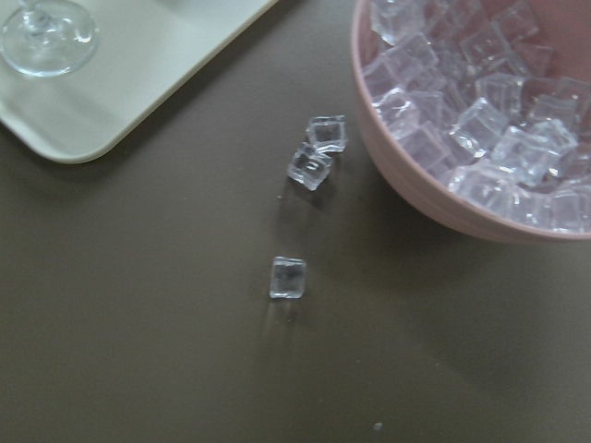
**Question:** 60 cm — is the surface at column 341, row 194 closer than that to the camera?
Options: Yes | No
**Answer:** Yes

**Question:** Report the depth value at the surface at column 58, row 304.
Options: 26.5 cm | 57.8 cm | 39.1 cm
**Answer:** 26.5 cm

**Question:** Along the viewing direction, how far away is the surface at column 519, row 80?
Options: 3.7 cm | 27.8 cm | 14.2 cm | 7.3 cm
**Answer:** 27.8 cm

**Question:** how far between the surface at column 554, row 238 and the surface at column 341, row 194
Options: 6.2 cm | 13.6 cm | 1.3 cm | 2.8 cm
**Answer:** 13.6 cm

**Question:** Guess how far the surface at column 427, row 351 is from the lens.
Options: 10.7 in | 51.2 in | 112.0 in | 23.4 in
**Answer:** 10.7 in

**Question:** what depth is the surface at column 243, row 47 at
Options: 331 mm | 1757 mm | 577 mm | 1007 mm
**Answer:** 331 mm

